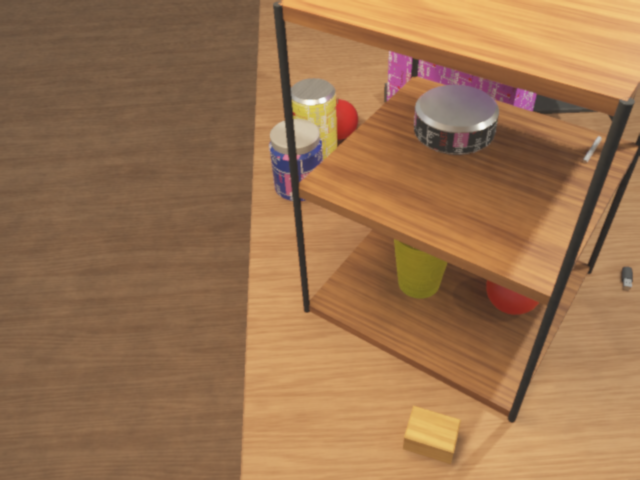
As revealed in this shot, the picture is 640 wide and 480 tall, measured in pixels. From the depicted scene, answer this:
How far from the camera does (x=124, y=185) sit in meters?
1.92

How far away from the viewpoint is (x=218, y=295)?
159.1cm

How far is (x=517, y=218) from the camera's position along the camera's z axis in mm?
562

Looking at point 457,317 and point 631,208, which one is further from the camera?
point 631,208

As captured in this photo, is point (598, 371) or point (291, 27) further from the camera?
point (291, 27)

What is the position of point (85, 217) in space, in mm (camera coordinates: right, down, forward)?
(-696, -67, 1824)

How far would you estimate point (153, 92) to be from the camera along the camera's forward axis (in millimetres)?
2295

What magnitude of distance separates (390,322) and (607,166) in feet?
1.20

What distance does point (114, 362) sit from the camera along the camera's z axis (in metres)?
1.46

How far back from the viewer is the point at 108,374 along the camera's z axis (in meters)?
1.44

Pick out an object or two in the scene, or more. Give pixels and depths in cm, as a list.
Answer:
- jar (305, 154): 82.9 cm
- can (455, 119): 61.5 cm

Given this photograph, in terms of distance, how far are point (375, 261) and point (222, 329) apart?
32.18 inches

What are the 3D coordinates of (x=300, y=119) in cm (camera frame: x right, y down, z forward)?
(-2.7, -16.8, 85.9)

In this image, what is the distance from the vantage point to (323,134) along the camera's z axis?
0.89 metres

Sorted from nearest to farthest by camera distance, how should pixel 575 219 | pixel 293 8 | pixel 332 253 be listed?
pixel 293 8 < pixel 575 219 < pixel 332 253

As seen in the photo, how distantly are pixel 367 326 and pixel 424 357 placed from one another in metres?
0.07

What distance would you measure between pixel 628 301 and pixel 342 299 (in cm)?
34.3

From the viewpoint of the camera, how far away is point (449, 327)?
70.6 cm
